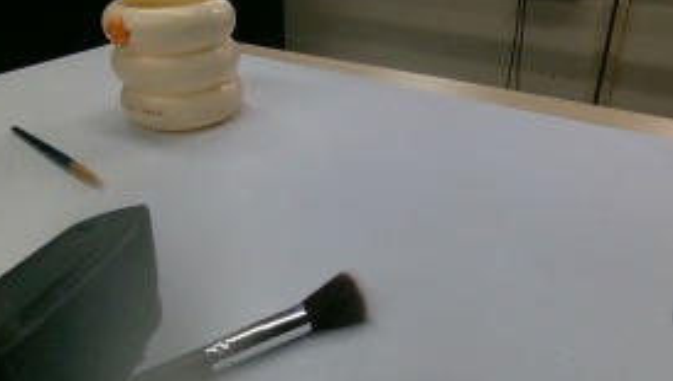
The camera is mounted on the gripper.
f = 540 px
> Tell me the distance from the viewpoint to pixel (509, 276).
Approximately 27.2 cm.
> Say the depth of pixel (652, 23).
Approximately 132.2 cm.
> How far does pixel (42, 40) lie from the point of view of this shot?
Approximately 110.9 cm.
> What's the range from the camera to pixel (590, 212)?
Approximately 32.1 cm.
> Pixel (460, 256) — depth?
Approximately 28.9 cm.
> How far from the camera would you say pixel (104, 15) is?
Approximately 41.6 cm.
